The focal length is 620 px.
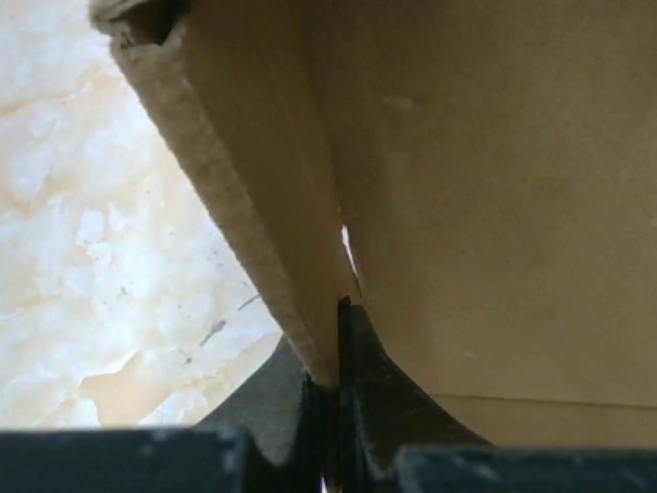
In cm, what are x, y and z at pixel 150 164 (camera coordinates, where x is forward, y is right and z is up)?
(28.1, -8.2, 3.8)

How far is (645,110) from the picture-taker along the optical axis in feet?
0.443

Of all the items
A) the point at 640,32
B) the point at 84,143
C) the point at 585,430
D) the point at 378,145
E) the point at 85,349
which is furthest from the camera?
the point at 84,143

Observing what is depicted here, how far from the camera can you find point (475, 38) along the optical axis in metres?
0.131

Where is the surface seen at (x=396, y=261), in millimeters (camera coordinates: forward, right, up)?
(174, 19, -4)

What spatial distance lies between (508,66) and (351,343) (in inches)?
2.75

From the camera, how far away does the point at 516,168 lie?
0.149 metres

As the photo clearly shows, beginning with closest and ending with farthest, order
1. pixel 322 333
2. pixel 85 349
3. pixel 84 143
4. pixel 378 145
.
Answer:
pixel 322 333 → pixel 378 145 → pixel 85 349 → pixel 84 143

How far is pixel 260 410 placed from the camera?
8.5cm

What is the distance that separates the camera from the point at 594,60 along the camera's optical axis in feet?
0.428

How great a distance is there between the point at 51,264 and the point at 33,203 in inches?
1.38

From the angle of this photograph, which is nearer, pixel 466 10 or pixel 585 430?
pixel 466 10

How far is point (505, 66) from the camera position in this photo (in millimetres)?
134

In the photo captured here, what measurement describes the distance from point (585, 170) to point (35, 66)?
11.34 inches

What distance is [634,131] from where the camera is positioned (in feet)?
0.455

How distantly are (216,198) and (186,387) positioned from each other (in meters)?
0.185

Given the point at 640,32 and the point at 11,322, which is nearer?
the point at 640,32

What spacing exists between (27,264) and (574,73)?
249 millimetres

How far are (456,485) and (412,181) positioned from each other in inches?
5.01

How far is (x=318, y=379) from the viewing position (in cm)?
9.9

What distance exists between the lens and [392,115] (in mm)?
144

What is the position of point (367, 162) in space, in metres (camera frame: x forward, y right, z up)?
(0.153, 0.010, 0.021)

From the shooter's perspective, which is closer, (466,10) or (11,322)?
(466,10)
